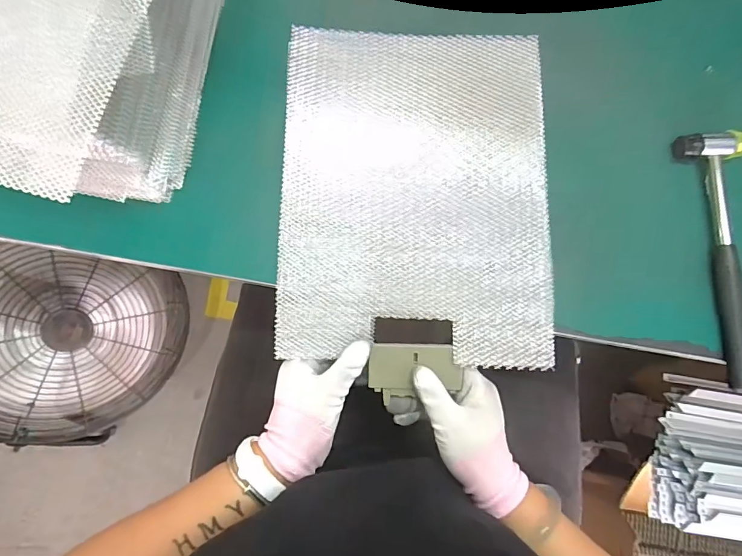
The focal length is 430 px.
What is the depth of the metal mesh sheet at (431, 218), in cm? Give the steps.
Edges: (461, 36), (461, 365)
Physical size ≈ 31.6 cm
Apparent size = 365 - 36 = 329 px
Distance = focal length * physical size / apparent size = 430 * 31.6 / 329 = 41.3 cm
